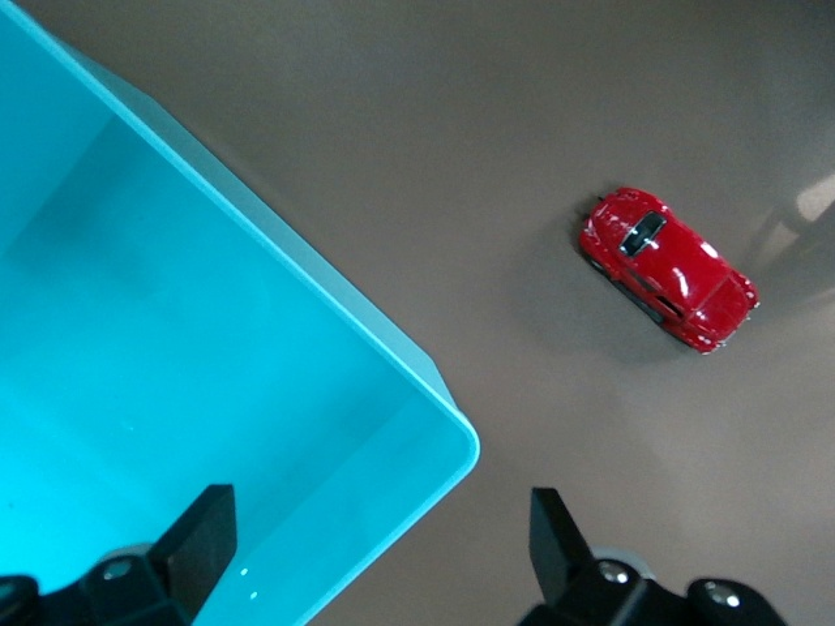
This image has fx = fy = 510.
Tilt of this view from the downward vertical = 12°
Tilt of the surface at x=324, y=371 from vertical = 90°
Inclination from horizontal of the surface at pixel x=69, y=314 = 0°
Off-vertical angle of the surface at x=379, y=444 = 4°
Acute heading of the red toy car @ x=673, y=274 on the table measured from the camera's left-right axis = 39°
